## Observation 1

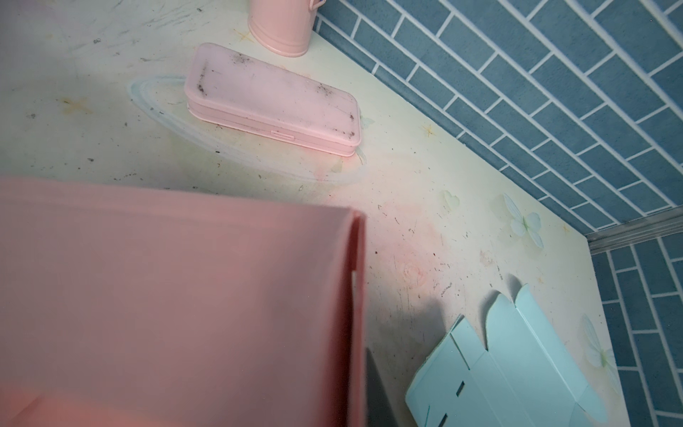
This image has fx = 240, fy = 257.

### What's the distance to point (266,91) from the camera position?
around 286 mm

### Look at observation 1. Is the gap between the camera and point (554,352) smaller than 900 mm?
yep

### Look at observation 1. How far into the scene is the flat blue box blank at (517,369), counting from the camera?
around 323 mm

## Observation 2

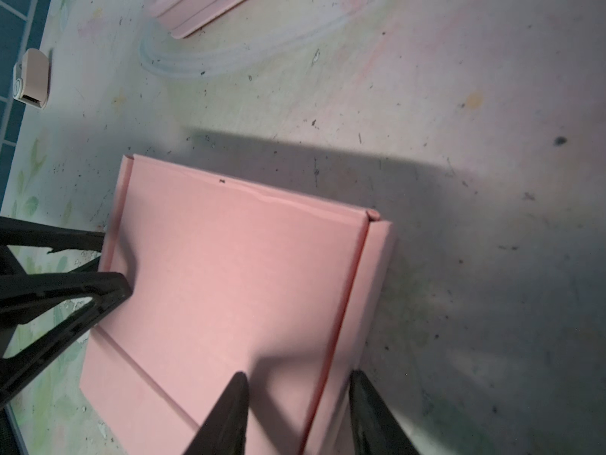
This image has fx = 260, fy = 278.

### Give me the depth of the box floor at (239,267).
around 105 mm

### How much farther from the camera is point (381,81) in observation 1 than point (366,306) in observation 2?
404 mm

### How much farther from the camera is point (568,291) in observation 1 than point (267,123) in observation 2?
289 mm

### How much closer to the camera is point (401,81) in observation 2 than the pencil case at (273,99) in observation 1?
160 mm

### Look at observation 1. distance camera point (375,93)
around 430 mm

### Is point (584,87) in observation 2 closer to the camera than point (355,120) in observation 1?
yep

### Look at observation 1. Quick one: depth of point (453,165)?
around 447 mm

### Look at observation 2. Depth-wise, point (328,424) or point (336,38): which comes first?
point (328,424)

